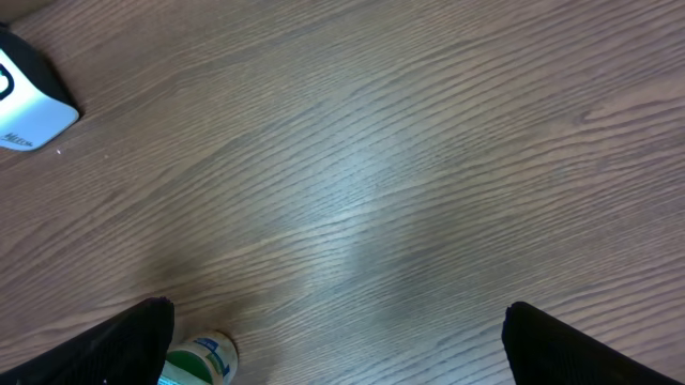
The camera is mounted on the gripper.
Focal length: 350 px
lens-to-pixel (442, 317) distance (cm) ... 36.1
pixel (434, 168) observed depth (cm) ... 36.7
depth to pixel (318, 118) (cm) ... 38.3
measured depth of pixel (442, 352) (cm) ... 36.0
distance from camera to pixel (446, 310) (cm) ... 36.1
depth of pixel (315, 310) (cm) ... 37.8
